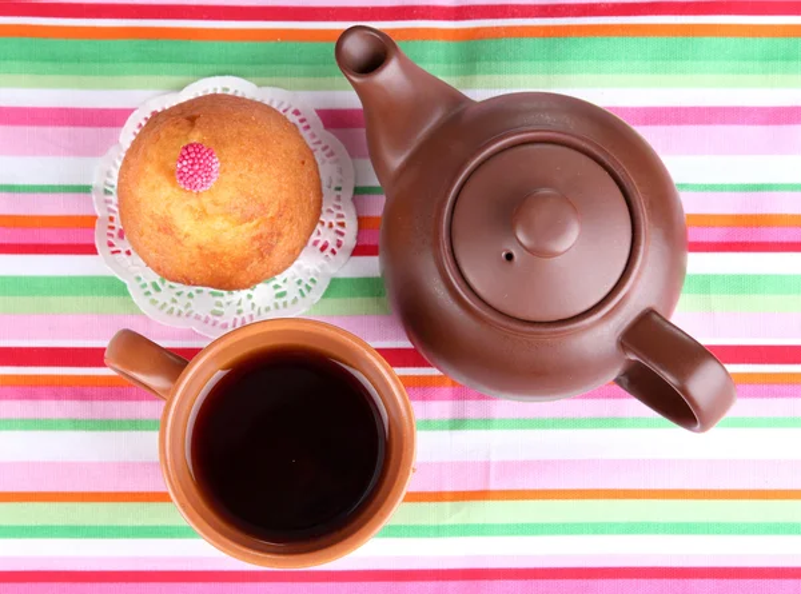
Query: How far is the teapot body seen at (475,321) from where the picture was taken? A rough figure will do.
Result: 40 cm
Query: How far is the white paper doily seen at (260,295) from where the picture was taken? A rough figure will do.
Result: 48 cm
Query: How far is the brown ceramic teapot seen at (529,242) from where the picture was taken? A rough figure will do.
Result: 37 cm
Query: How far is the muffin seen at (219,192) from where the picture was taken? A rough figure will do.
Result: 42 cm
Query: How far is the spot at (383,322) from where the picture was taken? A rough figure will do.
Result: 49 cm
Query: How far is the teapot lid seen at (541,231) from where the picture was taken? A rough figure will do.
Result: 37 cm
